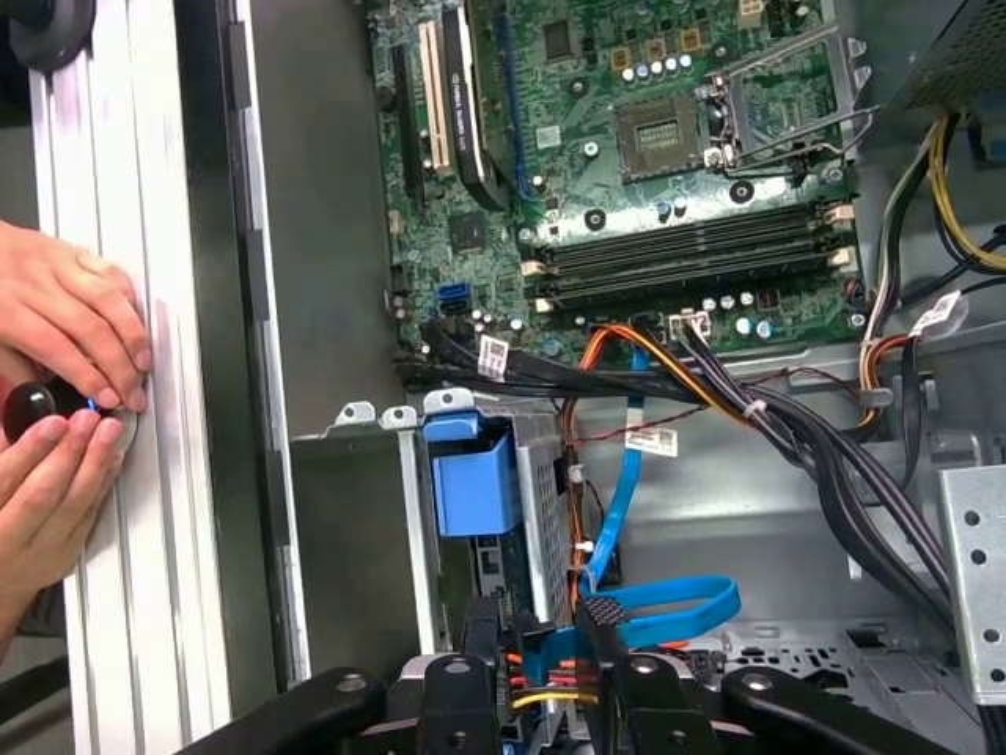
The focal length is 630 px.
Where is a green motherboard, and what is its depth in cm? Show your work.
Pixel: (591, 205)
Edges: (387, 186), (843, 160)
Apparent size = sqrt((843 - 387)^2 + (186 - 160)^2) = 457 px
Real size ≈ 24.5 cm
Distance = focal length * real size / apparent size = 630 * 24.5 / 457 = 33.8 cm
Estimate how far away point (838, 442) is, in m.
0.240
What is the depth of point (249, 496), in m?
0.205
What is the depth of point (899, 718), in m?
0.224
